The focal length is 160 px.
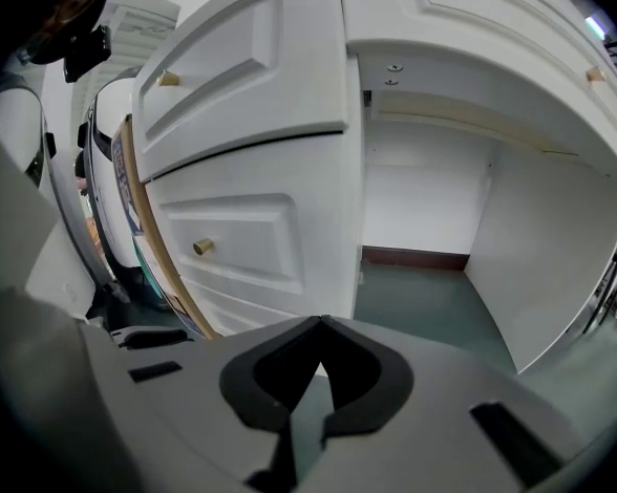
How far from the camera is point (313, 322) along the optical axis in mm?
99

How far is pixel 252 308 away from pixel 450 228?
2.807 feet

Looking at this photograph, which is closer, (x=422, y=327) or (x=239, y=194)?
(x=239, y=194)

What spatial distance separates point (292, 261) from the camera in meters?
0.18

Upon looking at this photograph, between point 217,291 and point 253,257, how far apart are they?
15.2 centimetres

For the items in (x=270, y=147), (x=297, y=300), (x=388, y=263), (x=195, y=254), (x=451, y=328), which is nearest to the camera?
(x=270, y=147)

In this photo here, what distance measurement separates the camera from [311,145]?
0.11 meters

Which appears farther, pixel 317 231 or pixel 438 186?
pixel 438 186

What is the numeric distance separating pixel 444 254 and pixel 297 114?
0.90 metres

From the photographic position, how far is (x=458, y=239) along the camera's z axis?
591mm

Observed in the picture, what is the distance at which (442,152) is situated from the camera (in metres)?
0.46

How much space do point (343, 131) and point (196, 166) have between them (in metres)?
0.17

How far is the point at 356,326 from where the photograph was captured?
0.09 metres

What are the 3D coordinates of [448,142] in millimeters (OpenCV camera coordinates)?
(559, -423, 426)

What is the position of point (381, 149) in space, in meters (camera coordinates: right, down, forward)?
(0.294, -0.399, 0.546)

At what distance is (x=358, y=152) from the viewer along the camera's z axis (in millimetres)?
114

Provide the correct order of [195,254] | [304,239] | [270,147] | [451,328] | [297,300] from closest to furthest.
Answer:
[270,147] < [304,239] < [297,300] < [195,254] < [451,328]

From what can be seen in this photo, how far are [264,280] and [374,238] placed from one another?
660mm

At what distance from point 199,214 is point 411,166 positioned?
2.390 feet

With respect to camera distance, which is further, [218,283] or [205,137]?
[218,283]

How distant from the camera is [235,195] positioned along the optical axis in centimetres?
16.1

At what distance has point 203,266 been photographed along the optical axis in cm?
26.6

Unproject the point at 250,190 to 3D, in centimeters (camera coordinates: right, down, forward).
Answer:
(-5.9, -5.6, 15.1)
